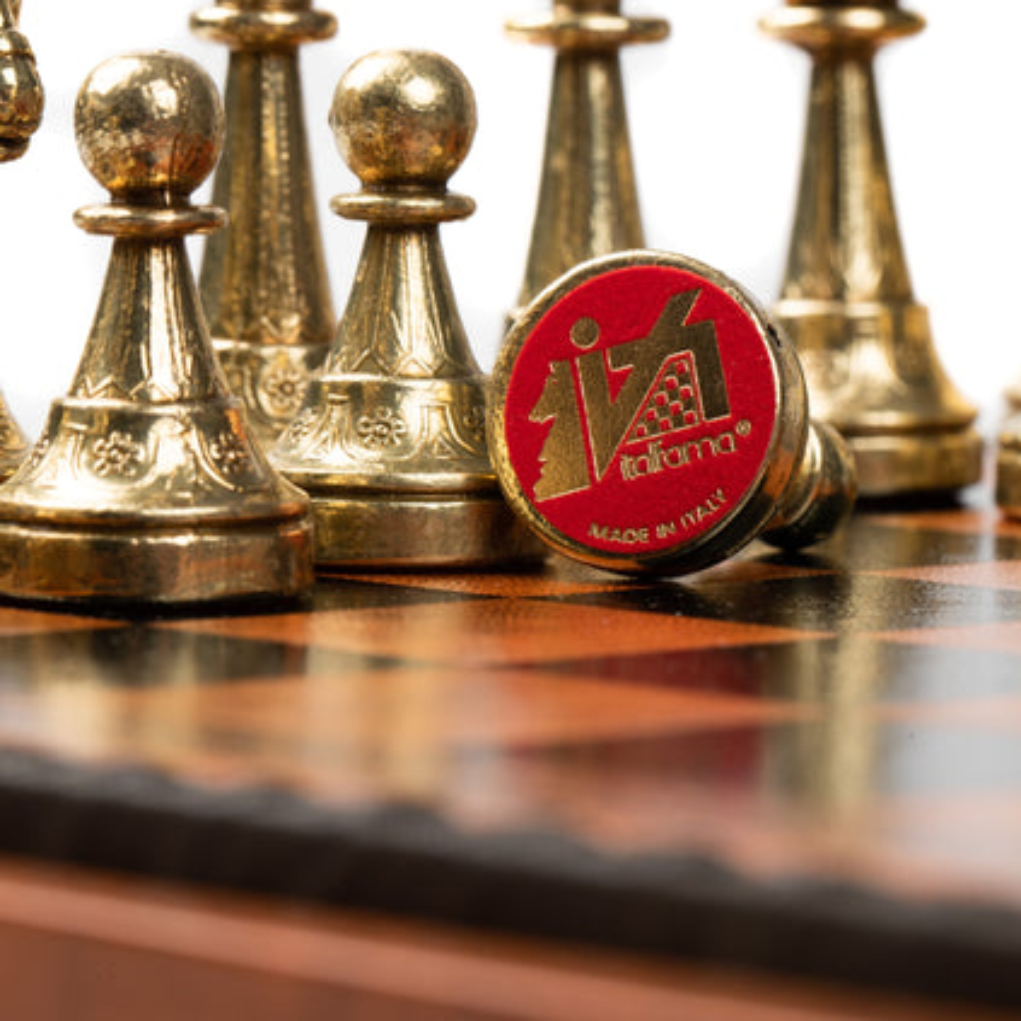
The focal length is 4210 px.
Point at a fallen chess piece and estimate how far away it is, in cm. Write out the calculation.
Location: (657, 421)
Endpoints: (503, 343), (846, 512)
Apparent span = √((846 - 503)² + (512 - 343)²) = 382 px
True span ≈ 3.0 cm
Depth = focal length × true span / apparent span = 4210 × 3.0 / 382 = 33.1 cm
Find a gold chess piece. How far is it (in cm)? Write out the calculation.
Location: (399, 346)
Endpoints: (404, 51), (404, 563)
Apparent span = 563 - 51 = 512 px
True span ≈ 4.2 cm
Depth = focal length × true span / apparent span = 4210 × 4.2 / 512 = 34.5 cm
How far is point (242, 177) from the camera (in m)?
0.375
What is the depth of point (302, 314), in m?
0.374
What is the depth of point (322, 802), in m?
0.253
